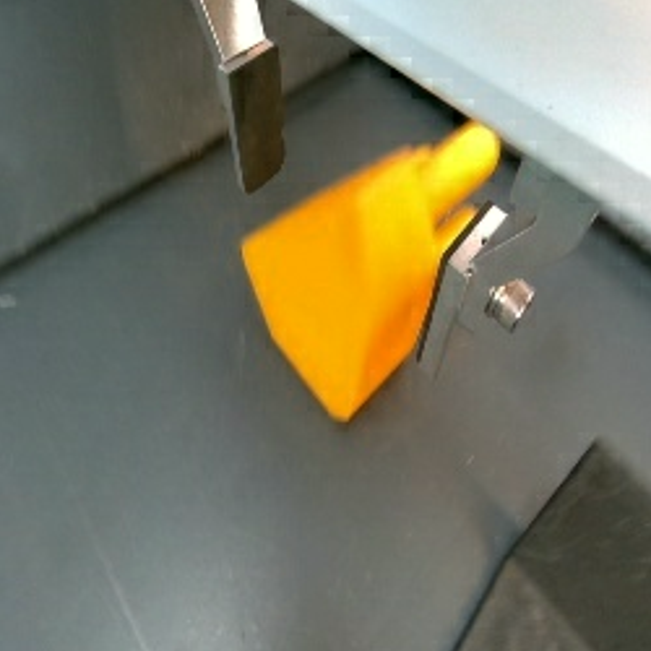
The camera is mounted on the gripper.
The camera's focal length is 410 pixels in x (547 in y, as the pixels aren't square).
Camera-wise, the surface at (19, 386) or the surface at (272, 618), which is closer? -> surface at (272, 618)
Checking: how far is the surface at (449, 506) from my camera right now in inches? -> 5.9
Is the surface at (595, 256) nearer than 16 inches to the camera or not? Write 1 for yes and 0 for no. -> 1
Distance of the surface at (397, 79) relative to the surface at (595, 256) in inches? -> 5.9
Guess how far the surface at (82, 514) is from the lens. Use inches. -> 5.5
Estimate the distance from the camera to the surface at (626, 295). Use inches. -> 8.0
